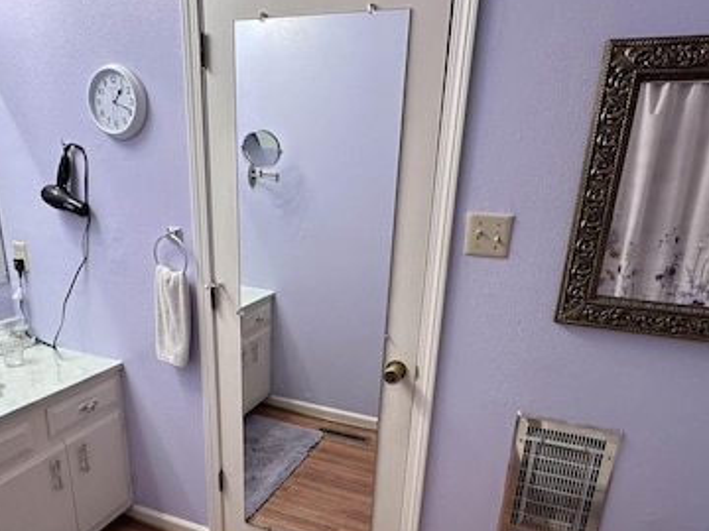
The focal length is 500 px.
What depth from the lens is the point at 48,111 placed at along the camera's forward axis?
5.85 feet

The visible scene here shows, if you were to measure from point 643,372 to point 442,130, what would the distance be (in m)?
0.82

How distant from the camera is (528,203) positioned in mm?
1336

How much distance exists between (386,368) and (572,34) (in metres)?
0.97

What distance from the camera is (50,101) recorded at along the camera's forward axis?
5.82 feet

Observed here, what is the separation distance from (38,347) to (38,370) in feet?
0.88

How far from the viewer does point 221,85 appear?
1565 millimetres

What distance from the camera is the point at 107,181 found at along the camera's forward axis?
5.73 ft

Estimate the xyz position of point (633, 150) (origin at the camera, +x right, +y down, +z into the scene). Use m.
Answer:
(0.64, -0.25, 1.24)

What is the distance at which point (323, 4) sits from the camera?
4.76 ft

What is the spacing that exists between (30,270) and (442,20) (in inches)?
68.5

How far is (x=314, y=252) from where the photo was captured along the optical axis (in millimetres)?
1681

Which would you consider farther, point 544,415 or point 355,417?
point 355,417

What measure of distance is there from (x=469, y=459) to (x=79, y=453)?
138 centimetres

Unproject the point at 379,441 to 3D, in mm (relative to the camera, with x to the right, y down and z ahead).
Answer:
(78, 592, 1583)

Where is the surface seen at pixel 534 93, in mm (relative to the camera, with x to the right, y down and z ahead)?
(429, -399, 1298)

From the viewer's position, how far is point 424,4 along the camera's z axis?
137cm

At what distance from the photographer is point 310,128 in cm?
161

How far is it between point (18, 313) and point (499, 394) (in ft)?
6.34

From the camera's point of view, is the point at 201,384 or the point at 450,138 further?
the point at 201,384

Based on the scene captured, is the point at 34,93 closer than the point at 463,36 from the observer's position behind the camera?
No
